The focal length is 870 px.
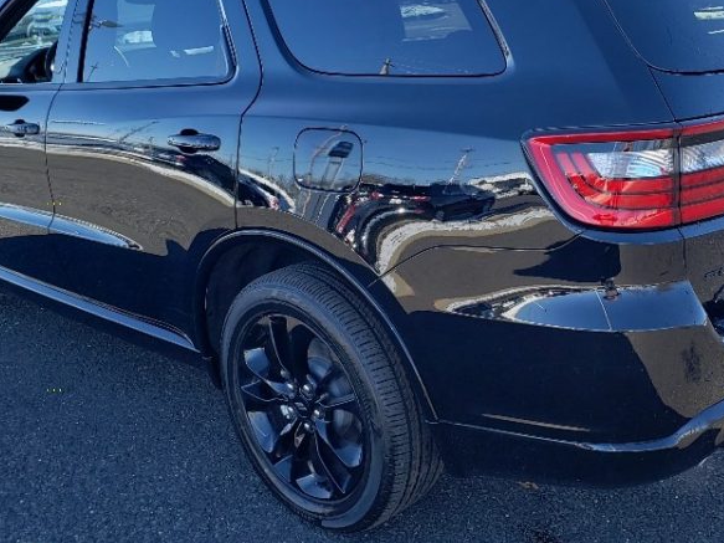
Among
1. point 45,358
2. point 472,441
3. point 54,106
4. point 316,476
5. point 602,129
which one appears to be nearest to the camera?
point 602,129

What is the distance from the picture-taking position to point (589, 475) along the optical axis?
6.93 ft

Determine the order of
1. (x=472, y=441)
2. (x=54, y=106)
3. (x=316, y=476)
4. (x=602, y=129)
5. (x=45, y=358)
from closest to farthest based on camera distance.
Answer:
(x=602, y=129) < (x=472, y=441) < (x=316, y=476) < (x=54, y=106) < (x=45, y=358)

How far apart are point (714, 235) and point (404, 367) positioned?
2.83ft

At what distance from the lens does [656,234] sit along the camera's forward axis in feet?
6.08

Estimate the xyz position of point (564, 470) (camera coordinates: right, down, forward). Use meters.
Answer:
(0.50, 0.49, 2.14)

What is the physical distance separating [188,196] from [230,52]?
48 cm

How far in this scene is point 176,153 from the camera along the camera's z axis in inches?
109

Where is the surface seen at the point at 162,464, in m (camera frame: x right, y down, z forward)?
(-0.70, 0.67, 3.13)

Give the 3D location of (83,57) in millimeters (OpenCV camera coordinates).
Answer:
(-1055, -813, 3282)

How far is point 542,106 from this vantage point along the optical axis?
1.91 metres

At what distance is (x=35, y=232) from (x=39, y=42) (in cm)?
81

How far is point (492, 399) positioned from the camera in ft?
7.04

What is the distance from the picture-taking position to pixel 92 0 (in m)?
3.26

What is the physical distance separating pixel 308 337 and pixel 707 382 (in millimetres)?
1170

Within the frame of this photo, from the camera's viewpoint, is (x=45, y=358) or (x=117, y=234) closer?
(x=117, y=234)

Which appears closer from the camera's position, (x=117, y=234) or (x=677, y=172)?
(x=677, y=172)

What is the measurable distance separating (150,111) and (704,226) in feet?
5.99

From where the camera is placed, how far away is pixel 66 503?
2943 millimetres

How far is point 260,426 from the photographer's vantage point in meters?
2.86

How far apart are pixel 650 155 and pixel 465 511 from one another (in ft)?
4.59

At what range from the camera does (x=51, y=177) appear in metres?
3.40

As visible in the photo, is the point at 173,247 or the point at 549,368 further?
the point at 173,247
